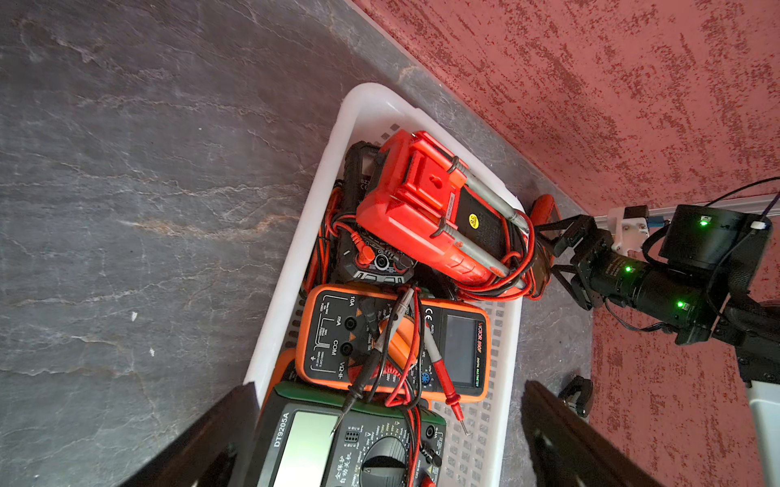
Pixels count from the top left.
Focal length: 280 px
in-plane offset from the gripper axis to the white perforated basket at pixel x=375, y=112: Left 1.0 cm, up 7.5 cm.
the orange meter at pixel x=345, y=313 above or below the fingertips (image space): Above.
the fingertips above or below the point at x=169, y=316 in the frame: Below.
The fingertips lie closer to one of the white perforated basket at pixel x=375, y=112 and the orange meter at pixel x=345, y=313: the orange meter.
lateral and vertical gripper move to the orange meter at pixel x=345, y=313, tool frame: Left 3.5 cm, down 6.4 cm.
